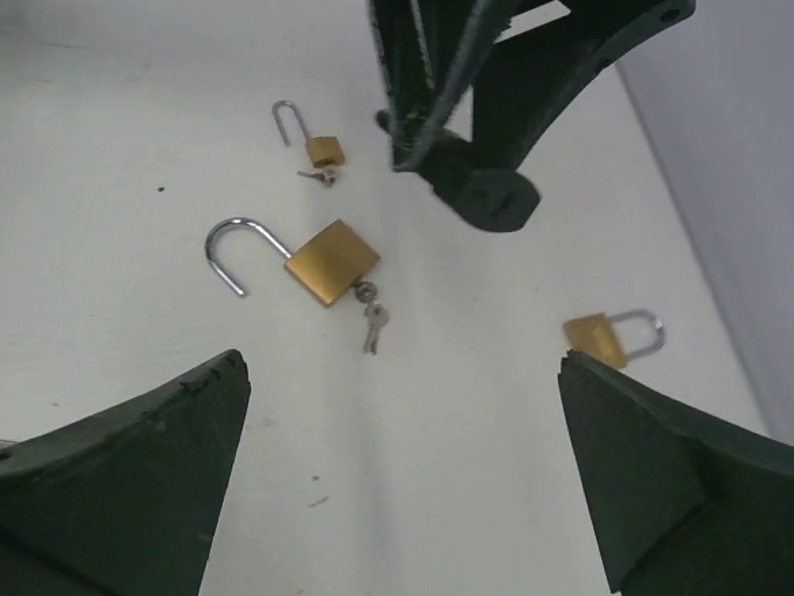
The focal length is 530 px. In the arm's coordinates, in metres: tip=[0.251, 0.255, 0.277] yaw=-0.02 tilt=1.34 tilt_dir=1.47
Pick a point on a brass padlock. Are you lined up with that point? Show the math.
Brass padlock: at (325, 151)
Going straight down, the gripper lands at: (292, 476)
Offset right in the image ≈ 0.000 m
Offset up in the image ≈ 0.281 m
Image right, in the arm's axes = (cos(yaw), sin(yaw)) = (cos(-0.02), sin(-0.02)) = (1.000, -0.020)
Image up, in the arm's axes = (-sin(yaw), cos(yaw)) = (0.020, 1.000)
Move = offset right × image right + offset up × image up = 0.000 × (1.000, -0.020) + 0.281 × (0.020, 1.000) = (0.006, 0.281) m
Target = tip + move = (0.251, 0.255) + (0.006, 0.281) = (0.257, 0.536) m
Distance to move = √(0.006² + 0.281²) = 0.281 m
Lined up (within 0.02 m)? 0.281 ≥ 0.02, so no
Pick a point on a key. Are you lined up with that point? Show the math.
Key: at (376, 314)
Going straight down, the gripper lands at: (292, 476)
Offset right in the image ≈ 0.058 m
Offset up in the image ≈ 0.133 m
Image right, in the arm's axes = (cos(yaw), sin(yaw)) = (cos(-0.02), sin(-0.02)) = (1.000, -0.020)
Image up, in the arm's axes = (-sin(yaw), cos(yaw)) = (0.020, 1.000)
Move = offset right × image right + offset up × image up = 0.058 × (1.000, -0.020) + 0.133 × (0.020, 1.000) = (0.061, 0.132) m
Target = tip + move = (0.251, 0.255) + (0.061, 0.132) = (0.312, 0.387) m
Distance to move = √(0.061² + 0.132²) = 0.145 m
Lined up (within 0.02 m)? 0.145 ≥ 0.02, so no
